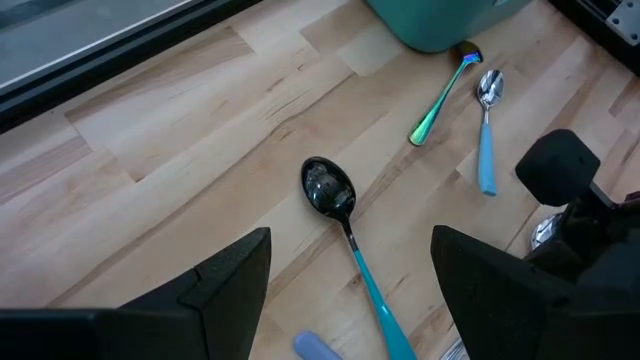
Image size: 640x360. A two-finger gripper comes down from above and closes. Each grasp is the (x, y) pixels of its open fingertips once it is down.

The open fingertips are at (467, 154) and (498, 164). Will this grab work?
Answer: Yes

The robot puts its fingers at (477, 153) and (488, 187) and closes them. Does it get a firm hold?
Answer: No

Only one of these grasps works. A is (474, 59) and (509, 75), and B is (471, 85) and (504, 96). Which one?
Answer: B

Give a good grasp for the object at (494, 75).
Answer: [[468, 84], [506, 96]]

